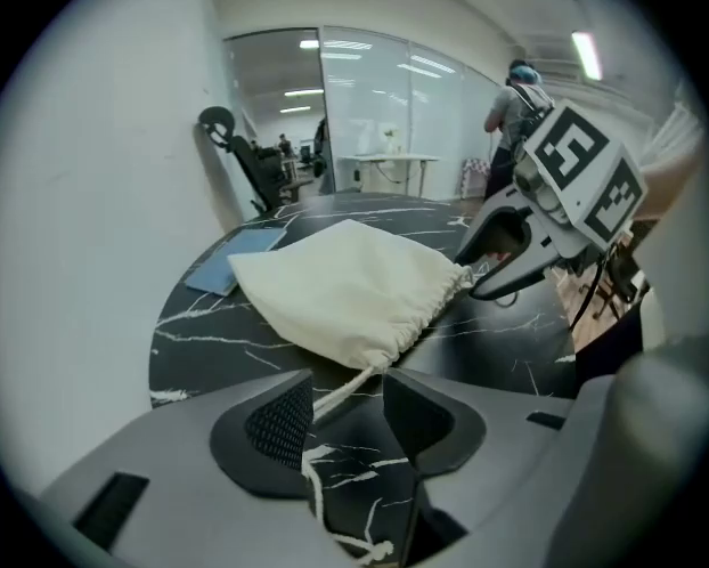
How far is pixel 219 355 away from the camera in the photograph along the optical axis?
0.168m

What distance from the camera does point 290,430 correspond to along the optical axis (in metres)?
0.063

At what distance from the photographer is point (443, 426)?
4.7 cm

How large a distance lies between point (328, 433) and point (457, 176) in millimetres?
3697

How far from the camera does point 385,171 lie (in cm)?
188.3

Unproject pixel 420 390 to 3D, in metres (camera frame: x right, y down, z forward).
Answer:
(0.028, 0.045, 0.063)

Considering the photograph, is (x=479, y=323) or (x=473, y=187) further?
(x=473, y=187)

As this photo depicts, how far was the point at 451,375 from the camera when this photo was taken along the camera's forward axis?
146 millimetres

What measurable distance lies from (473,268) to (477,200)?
12.689 ft

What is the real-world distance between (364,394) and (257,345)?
5.27 inches

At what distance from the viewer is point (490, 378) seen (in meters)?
0.137

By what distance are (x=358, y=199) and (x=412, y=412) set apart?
593mm

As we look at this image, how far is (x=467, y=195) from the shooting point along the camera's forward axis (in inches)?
111.86

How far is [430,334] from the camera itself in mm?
182

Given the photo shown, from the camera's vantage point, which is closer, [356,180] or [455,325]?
[455,325]

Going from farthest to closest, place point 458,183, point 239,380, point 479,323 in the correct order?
point 458,183, point 479,323, point 239,380

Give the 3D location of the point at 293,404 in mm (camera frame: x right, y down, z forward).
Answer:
(-28, 57, 68)

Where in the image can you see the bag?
(351,293)
